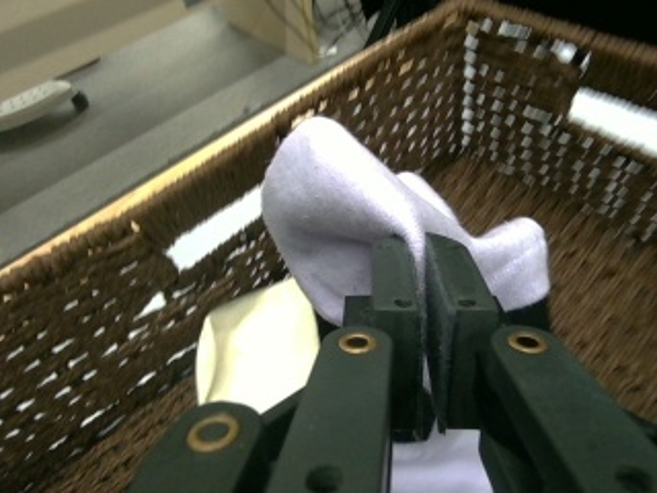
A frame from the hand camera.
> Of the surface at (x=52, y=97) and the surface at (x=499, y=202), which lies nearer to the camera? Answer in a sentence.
The surface at (x=499, y=202) is the nearer one.
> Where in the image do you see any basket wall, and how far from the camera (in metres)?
(x=58, y=309), 0.21 m
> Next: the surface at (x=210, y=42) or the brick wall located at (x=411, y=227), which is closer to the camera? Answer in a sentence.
No brick wall in view, so I can't say.
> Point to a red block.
The camera can't see the red block from here.
